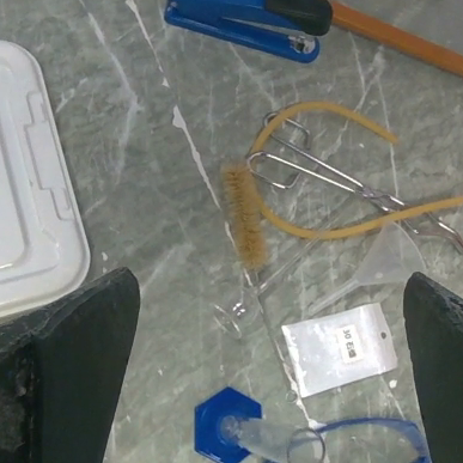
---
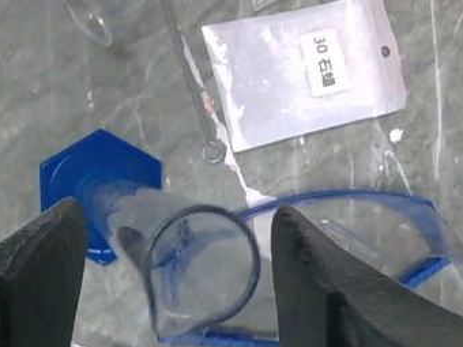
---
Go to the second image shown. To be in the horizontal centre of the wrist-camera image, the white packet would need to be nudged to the left.
